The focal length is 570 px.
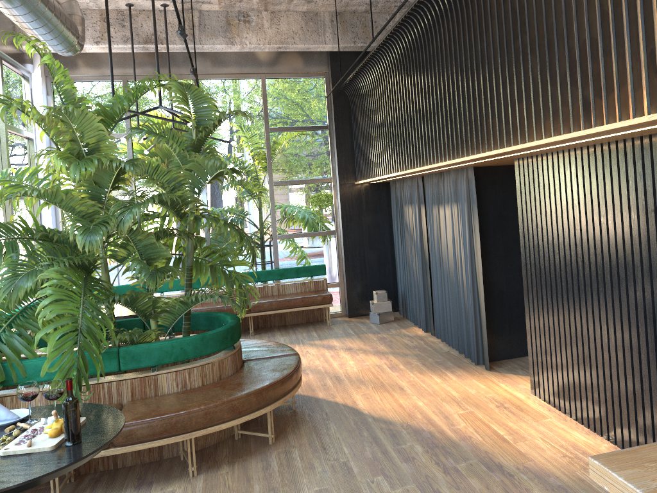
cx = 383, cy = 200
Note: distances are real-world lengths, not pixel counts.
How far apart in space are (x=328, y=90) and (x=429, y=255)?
10.6 ft

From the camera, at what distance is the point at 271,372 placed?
14.7 feet

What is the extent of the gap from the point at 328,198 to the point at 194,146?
159 inches

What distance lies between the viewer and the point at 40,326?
3.79 m

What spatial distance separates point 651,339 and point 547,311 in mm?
1182

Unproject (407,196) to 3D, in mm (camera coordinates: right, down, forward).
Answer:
(338, -57, 7742)

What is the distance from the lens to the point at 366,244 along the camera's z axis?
8.75m

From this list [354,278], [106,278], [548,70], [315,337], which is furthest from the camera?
[354,278]

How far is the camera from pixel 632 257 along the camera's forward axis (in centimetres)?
353

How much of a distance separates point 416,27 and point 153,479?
4329mm

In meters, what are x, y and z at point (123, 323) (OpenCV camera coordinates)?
(-2.35, 1.11, 5.16)

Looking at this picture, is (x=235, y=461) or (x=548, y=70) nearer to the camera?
(x=548, y=70)

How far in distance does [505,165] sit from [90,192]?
3.91 m

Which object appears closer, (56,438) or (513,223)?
(56,438)

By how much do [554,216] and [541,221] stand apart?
0.21m

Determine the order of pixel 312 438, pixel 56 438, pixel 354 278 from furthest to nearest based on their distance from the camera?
pixel 354 278
pixel 312 438
pixel 56 438

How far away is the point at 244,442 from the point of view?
432 cm

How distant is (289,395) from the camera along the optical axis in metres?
4.39

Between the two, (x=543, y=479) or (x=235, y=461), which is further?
(x=235, y=461)

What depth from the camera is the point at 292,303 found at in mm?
8013

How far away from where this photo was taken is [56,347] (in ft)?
11.9

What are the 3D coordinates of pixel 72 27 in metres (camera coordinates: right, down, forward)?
(-3.09, -1.72, 5.66)

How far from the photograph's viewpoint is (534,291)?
15.5 feet
